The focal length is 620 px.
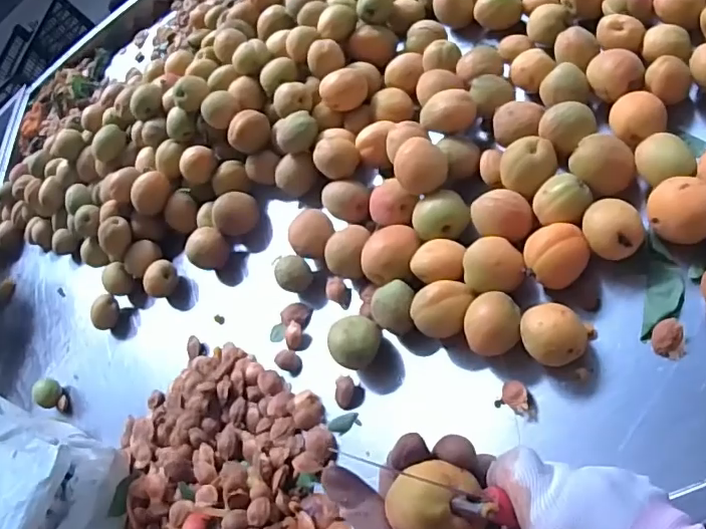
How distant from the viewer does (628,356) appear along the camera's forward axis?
1.379ft

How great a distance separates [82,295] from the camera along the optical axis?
0.81 metres

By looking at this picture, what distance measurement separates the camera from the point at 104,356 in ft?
2.40

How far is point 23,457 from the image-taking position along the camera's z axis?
0.51m

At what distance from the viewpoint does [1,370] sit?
842mm

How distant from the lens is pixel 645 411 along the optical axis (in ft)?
1.29

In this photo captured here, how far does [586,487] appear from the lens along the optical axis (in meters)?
0.26
